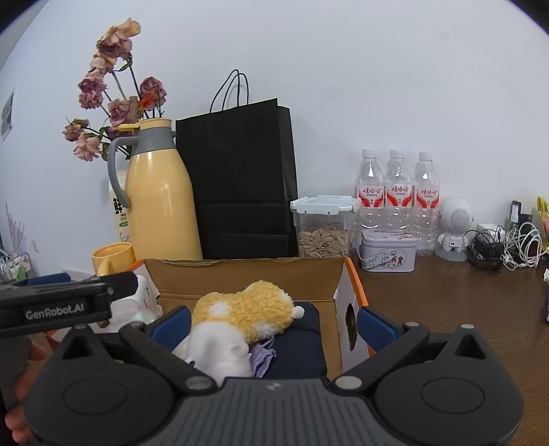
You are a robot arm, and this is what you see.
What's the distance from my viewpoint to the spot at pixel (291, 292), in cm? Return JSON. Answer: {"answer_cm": 37.0}
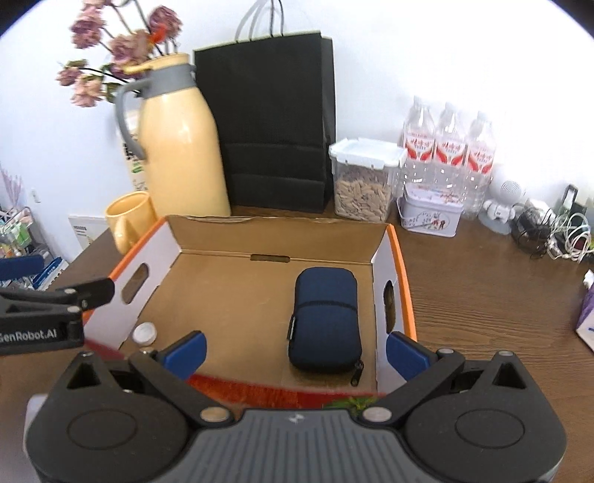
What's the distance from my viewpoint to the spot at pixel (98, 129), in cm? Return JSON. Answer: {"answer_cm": 63.7}
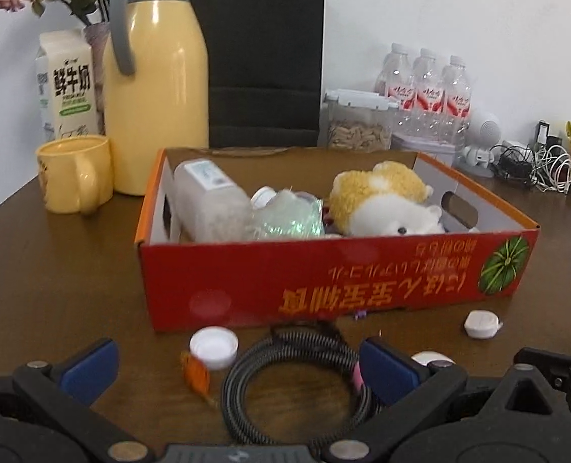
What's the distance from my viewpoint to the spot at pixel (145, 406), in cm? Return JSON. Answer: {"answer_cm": 18.5}
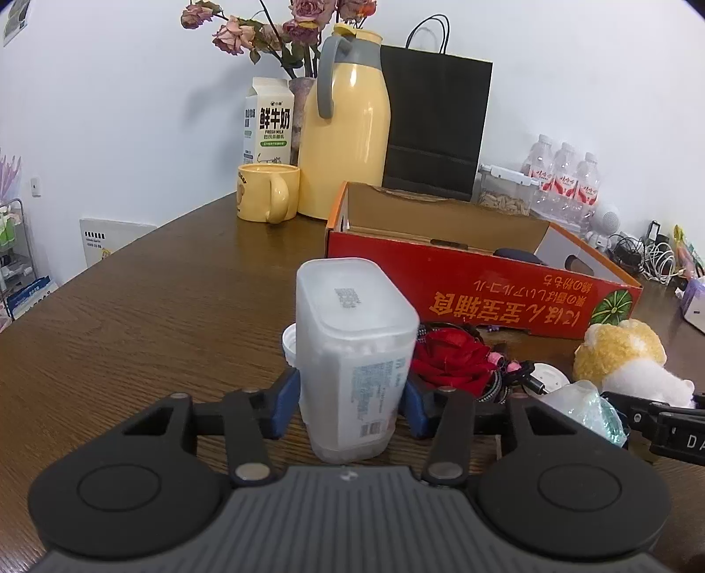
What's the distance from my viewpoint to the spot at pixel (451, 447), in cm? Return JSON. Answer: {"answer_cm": 6.8}
